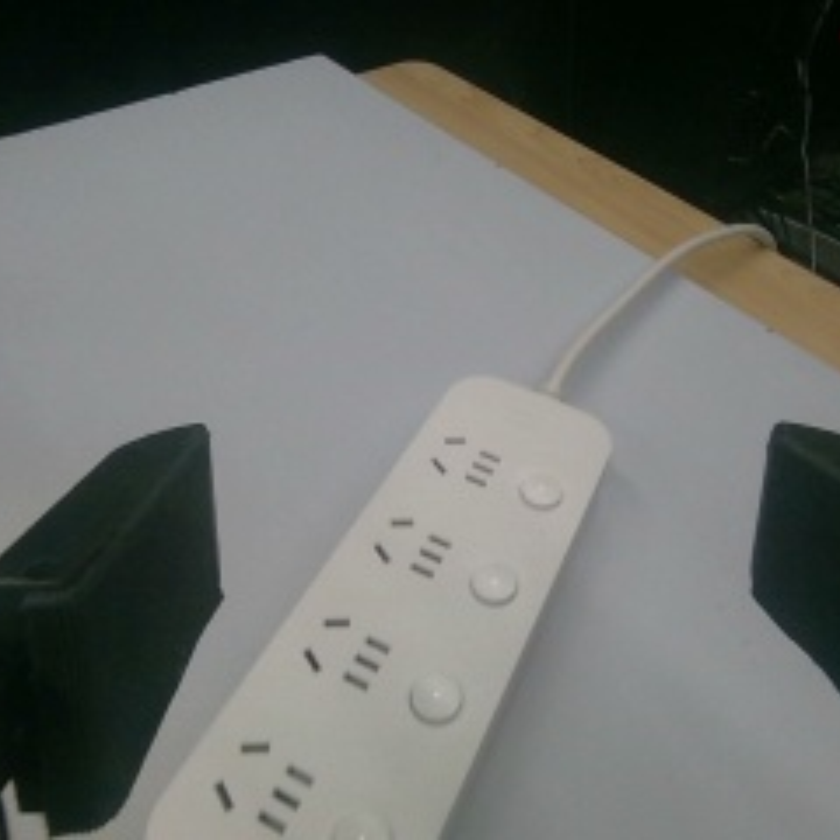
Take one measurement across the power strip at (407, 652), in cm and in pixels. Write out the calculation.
Actual span ≈ 6.6 cm
Edge pixels: (311, 586), (496, 713)
Span in pixels = √((496 - 311)² + (713 - 586)²) = 224 px
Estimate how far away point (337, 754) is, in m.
0.201
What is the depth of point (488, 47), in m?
0.893
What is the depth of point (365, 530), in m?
0.251
